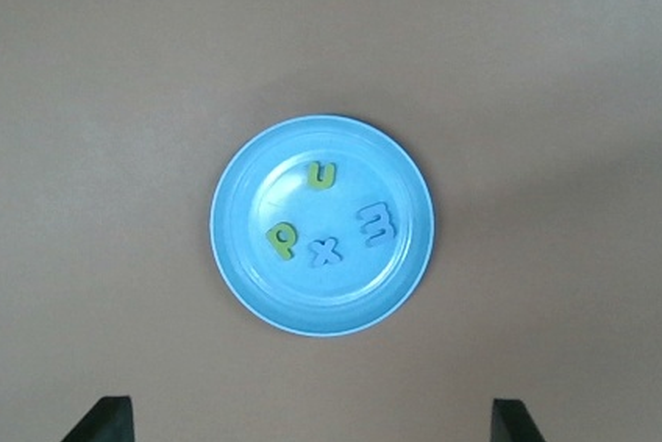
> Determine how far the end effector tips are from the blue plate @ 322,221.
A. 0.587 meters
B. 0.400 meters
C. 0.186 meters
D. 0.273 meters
B.
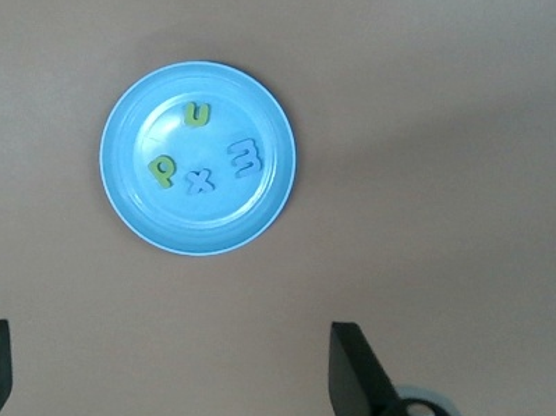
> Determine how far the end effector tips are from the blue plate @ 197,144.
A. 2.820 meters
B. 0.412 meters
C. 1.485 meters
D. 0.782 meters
B.
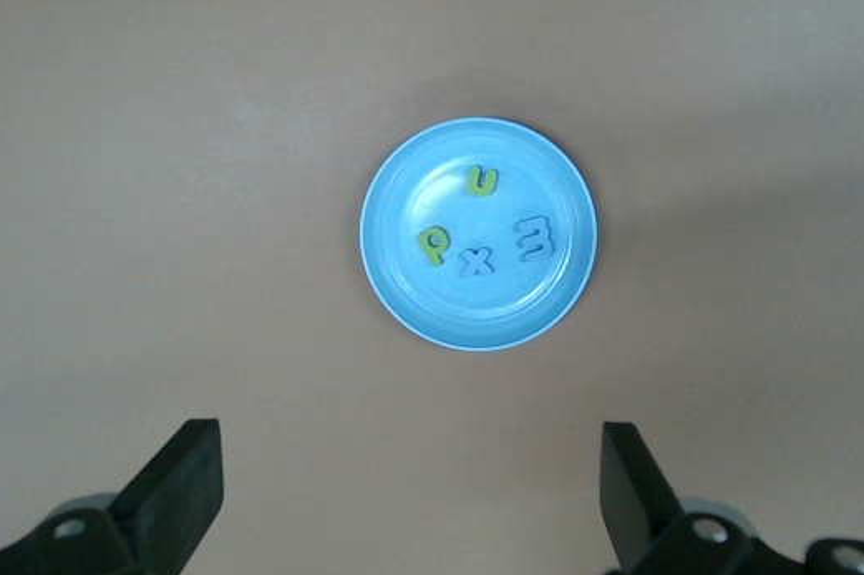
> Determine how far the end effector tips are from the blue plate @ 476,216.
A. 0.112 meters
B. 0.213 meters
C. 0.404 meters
C.
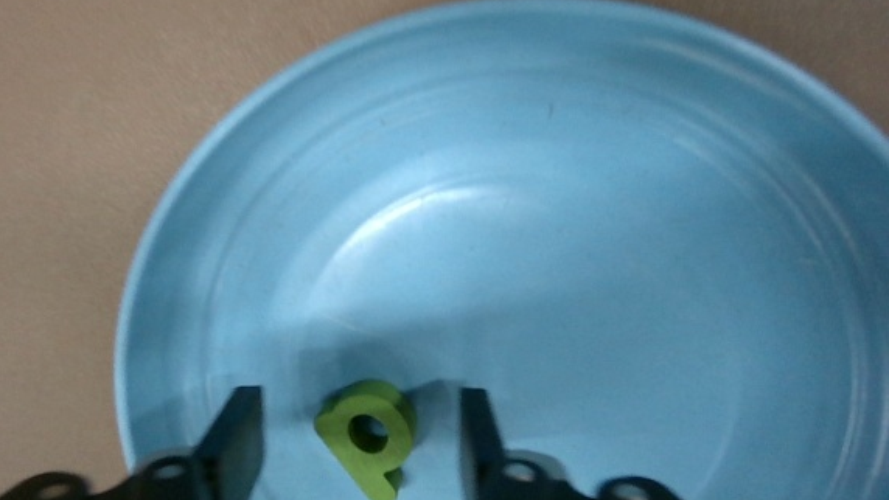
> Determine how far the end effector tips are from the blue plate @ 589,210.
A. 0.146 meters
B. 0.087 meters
B.
